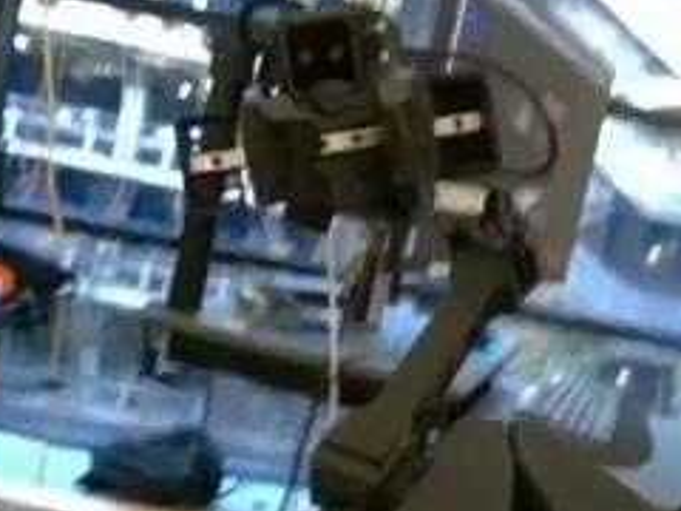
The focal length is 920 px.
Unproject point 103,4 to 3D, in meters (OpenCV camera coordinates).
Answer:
(-0.868, -0.926, 3.532)

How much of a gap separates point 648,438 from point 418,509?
4.651 feet

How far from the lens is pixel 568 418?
131.6cm

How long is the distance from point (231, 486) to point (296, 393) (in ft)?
7.032

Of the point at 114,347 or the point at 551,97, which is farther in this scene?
the point at 114,347

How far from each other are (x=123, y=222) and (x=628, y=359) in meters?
2.037

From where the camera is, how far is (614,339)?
3.557 m

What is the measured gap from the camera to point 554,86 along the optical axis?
51.12 inches

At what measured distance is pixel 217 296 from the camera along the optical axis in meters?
1.432

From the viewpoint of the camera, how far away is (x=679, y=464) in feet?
4.262

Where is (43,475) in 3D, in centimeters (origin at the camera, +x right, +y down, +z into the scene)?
(-95.3, 71.5, 302.0)

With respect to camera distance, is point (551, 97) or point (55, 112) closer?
point (551, 97)

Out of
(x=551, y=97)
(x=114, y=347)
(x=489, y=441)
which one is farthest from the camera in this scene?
(x=114, y=347)

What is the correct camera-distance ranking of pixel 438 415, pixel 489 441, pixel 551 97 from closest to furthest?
pixel 489 441, pixel 438 415, pixel 551 97

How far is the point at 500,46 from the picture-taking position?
3.688ft

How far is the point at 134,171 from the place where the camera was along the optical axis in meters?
3.582

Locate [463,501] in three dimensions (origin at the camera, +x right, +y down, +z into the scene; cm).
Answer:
(1.1, 2.2, 8.0)

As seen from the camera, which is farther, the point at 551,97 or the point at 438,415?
the point at 551,97

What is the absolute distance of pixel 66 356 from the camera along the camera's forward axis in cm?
351.4

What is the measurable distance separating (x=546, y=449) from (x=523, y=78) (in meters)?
1.158

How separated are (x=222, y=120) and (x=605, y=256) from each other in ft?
8.450

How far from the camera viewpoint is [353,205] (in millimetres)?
563

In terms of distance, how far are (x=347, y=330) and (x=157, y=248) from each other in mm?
2356
